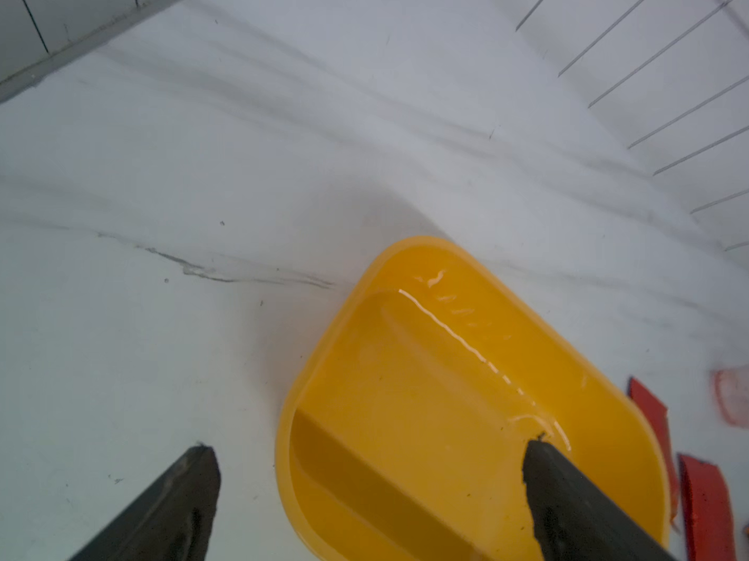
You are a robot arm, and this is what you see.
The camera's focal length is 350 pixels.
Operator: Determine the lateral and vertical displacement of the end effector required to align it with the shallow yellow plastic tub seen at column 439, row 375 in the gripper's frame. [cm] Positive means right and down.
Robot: [6.6, 10.0]
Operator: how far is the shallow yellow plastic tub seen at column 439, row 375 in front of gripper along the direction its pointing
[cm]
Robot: 12.8
